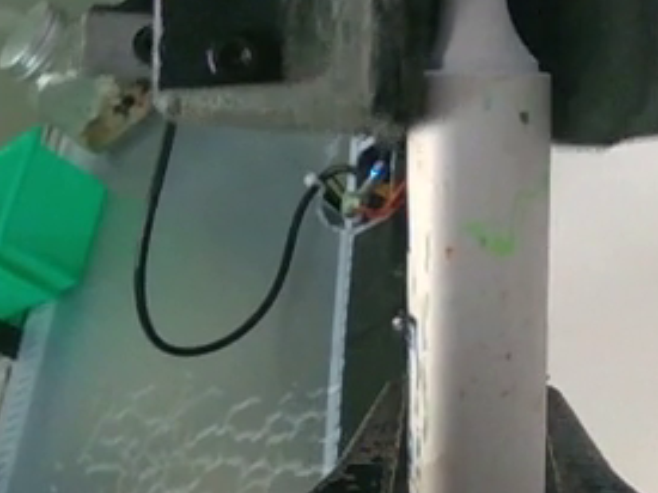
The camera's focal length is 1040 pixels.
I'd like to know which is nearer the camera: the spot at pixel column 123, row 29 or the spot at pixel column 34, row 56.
the spot at pixel column 123, row 29
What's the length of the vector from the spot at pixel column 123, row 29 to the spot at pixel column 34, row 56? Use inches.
roughly 31.1 inches
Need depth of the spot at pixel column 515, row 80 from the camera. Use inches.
roughly 3.3 inches
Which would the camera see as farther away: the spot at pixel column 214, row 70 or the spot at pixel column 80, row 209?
the spot at pixel column 80, row 209
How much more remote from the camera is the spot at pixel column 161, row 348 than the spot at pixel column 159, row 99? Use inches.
roughly 22.9 inches
